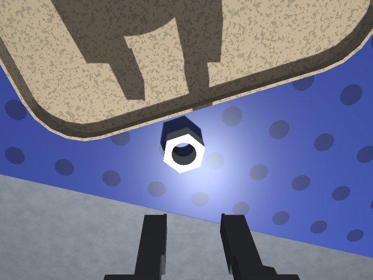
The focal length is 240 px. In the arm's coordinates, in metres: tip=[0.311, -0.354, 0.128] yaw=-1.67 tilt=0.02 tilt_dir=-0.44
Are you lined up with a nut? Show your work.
Nut: at (187, 160)
Where the gripper would land: (186, 154)
Gap right in the picture ≈ 0.001 m
Gap up in the picture ≈ -0.001 m
Picture right, in the arm's axes = (cos(yaw), sin(yaw)) = (cos(-1.67), sin(-1.67)) = (-0.099, -0.995)
Picture up, in the arm's axes = (-sin(yaw), cos(yaw)) = (0.995, -0.099)
Move = gap right × picture right + gap up × picture up = 0.001 × (-0.099, -0.995) + (-0.001) × (0.995, -0.099) = (-0.001, -0.001) m
Goal = tip + move = (0.311, -0.354) + (-0.001, -0.001) = (0.310, -0.355) m
Distance to move = √((-0.001)² + (-0.001)²) = 0.001 m
Lined up (within 0.02 m)? 0.001 < 0.02, so yes
